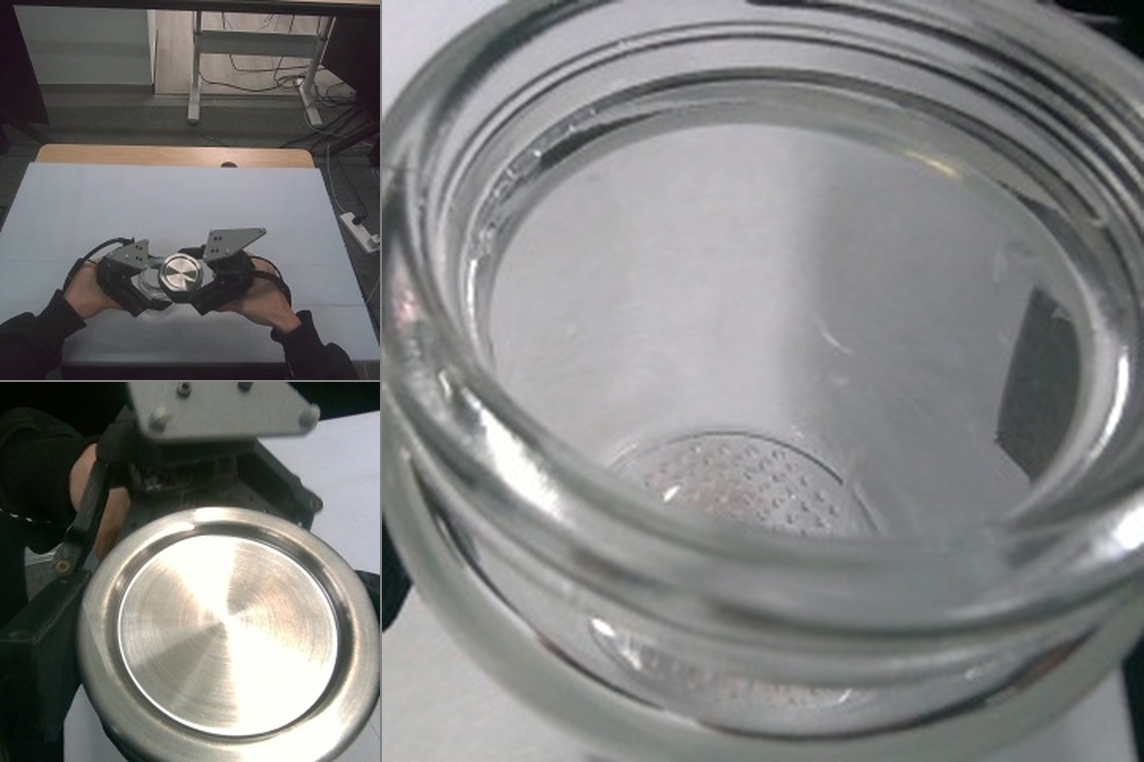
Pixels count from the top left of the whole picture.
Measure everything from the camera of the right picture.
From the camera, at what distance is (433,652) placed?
155mm

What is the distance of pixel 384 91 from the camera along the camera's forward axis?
0.244 metres

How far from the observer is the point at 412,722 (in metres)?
0.147

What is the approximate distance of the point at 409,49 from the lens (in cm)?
25.7
